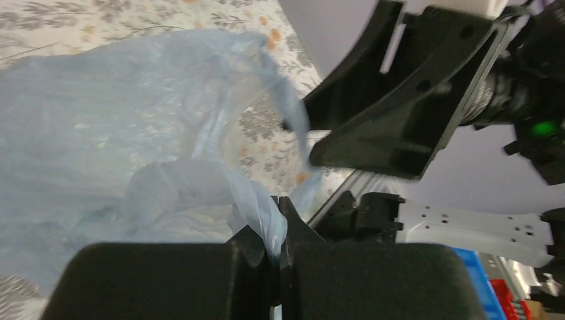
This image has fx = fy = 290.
farthest of the spot at pixel 319,125 and the spot at pixel 170,25	The spot at pixel 170,25.
the spot at pixel 36,205 observed depth	17.4 cm.
range to the spot at pixel 546,32	18.3 cm.
the spot at pixel 501,158 minus the spot at pixel 420,219 depth	17.7 cm.
distance camera to the spot at pixel 510,253	40.0 cm.
the spot at pixel 319,125 ↔ the spot at pixel 170,25 distance	37.4 cm.
